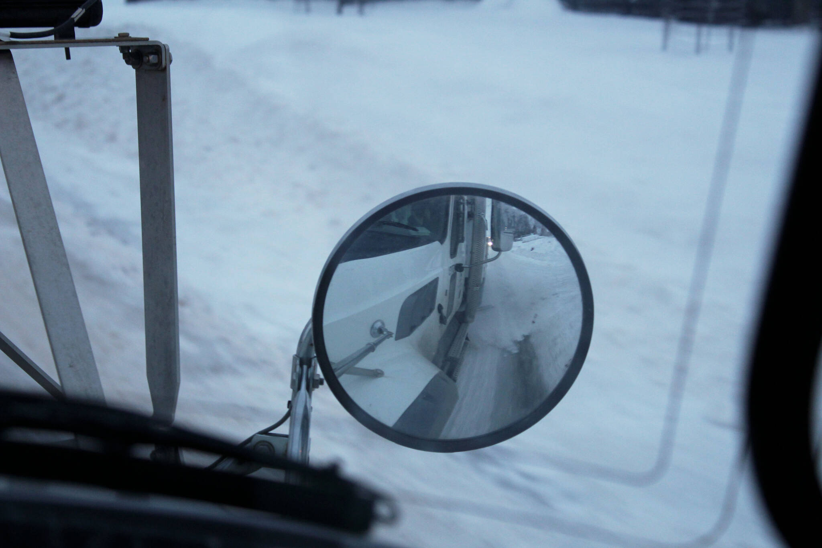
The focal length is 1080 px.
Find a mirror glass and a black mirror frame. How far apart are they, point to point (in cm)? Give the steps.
Mirror glass: pixel (454, 318), depth ≈ 79.1 cm
Black mirror frame: pixel (494, 434), depth ≈ 79.9 cm
Difference across the image ≈ 9.1 cm
Depth difference = 79.9 - 79.1 = 0.8 cm
Distance = sqrt(difference across the image^2 + depth difference^2) = sqrt(9.1^2 + 0.8^2) = 9.1 cm
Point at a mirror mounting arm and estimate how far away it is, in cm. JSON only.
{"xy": [302, 395], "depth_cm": 80.4}
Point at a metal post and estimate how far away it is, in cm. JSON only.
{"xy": [158, 237], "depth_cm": 92.1}
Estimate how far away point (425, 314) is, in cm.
79.9
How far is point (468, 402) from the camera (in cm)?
80.8
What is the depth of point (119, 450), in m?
0.587
